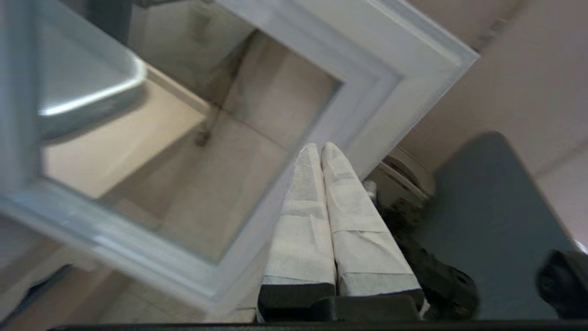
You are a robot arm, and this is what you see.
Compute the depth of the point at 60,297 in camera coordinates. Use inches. 31.2in
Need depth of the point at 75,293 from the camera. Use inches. 32.1in
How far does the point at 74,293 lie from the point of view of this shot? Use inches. 32.0in
